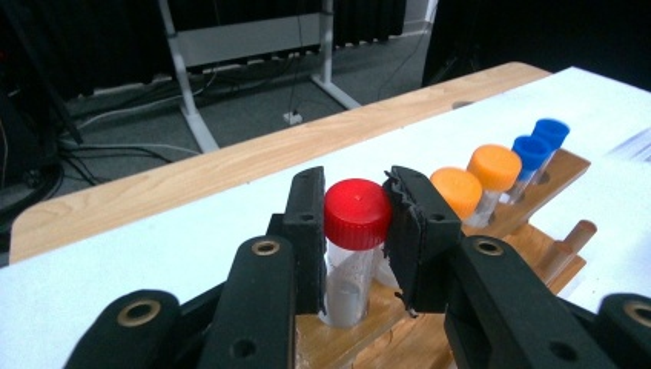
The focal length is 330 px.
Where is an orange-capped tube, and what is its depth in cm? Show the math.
Location: (458, 185)
Opposite edges: (444, 168), (475, 207)
Size in the image = sqrt((475 - 444)^2 + (207 - 168)^2) = 50 px
Real size ≈ 2.0 cm
Depth = focal length * real size / size in the image = 330 * 2.0 / 50 = 13.2 cm
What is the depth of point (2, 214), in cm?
106.4
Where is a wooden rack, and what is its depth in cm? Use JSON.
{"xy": [392, 342], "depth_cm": 19.1}
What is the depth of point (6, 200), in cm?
111.9
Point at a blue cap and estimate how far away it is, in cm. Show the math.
Location: (551, 129)
Opposite edges: (537, 121), (563, 140)
Size in the image = sqrt((563 - 537)^2 + (140 - 121)^2) = 32 px
Real size ≈ 1.6 cm
Depth = focal length * real size / size in the image = 330 * 1.6 / 32 = 16.5 cm
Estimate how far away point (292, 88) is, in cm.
187.9
